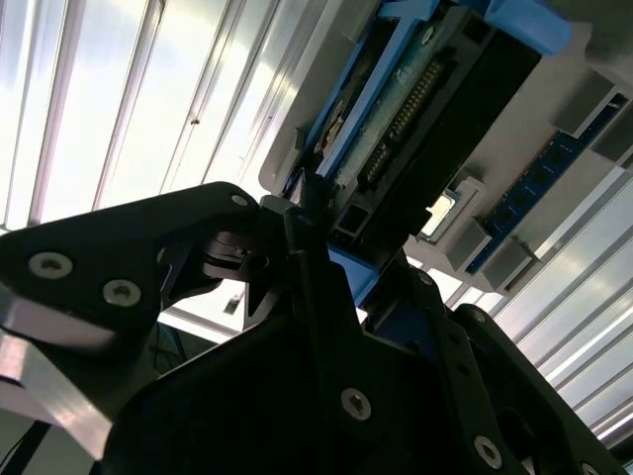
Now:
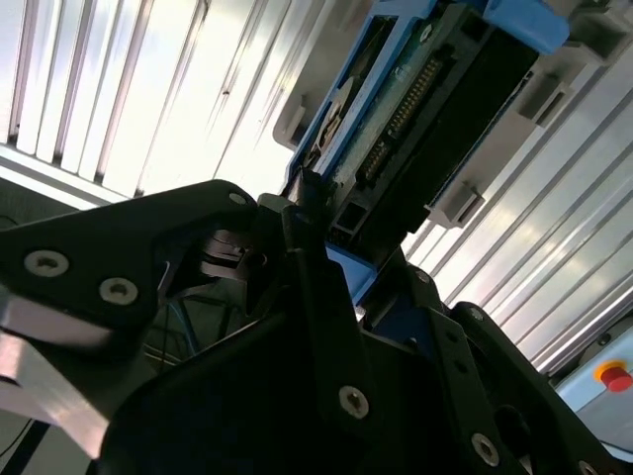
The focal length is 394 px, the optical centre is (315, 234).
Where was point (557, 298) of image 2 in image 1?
[619, 369]
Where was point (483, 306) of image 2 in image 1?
hidden
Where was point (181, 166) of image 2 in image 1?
hidden
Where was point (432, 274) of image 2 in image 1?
hidden
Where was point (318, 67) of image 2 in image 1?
[323, 84]
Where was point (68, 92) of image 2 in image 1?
out of view
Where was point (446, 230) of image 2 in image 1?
[485, 290]
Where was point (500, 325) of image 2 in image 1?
hidden
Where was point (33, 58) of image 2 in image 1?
out of view
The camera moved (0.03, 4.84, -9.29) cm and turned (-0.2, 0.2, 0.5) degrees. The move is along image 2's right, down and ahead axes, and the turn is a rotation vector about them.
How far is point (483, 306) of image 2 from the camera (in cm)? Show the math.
In image 1: hidden, so can't triangulate
Depth ~ 46.7 cm
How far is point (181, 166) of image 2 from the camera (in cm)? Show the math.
In image 1: hidden, so can't triangulate
Depth ~ 37.7 cm
